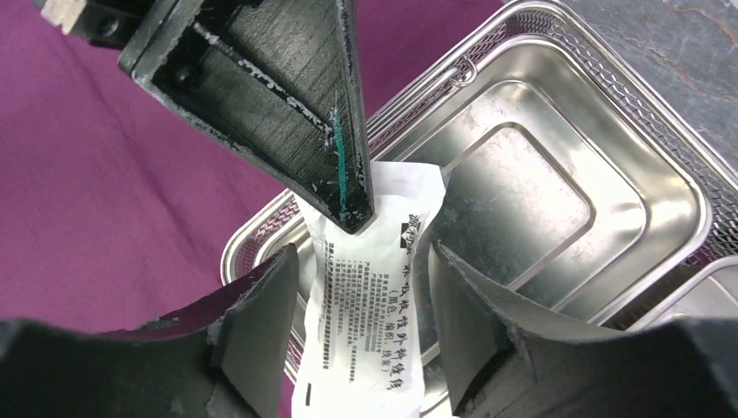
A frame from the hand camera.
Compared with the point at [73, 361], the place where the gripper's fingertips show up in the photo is higher.
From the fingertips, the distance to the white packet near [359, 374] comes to 5.1 centimetres.
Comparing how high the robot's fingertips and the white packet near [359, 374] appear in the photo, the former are higher.
